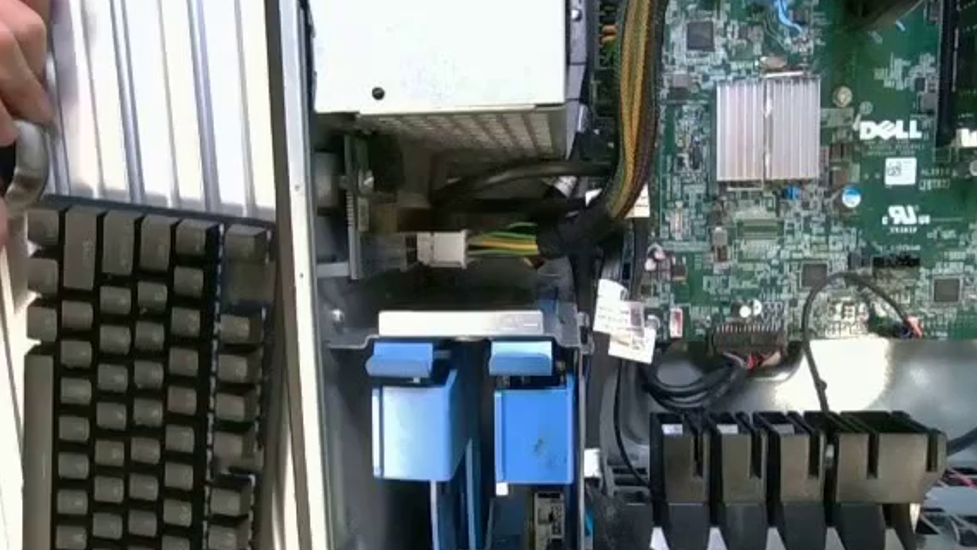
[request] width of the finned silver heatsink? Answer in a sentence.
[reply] To fit around the finned silver heatsink, the fingers should spread 0.04 metres.
